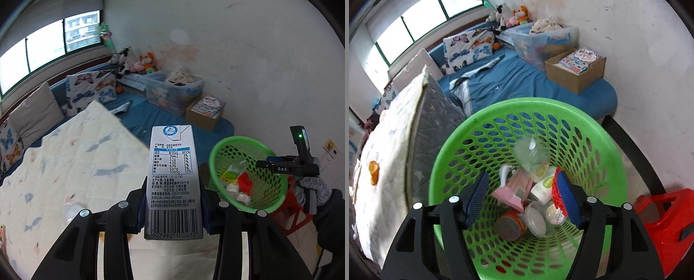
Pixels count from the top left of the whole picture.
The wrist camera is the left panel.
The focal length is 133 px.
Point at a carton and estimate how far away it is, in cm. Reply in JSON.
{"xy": [174, 181], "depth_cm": 10.0}
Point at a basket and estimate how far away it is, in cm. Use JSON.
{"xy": [218, 150], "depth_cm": 37.3}
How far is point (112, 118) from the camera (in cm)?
39.5
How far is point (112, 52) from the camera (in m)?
1.500
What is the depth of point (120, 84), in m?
1.345
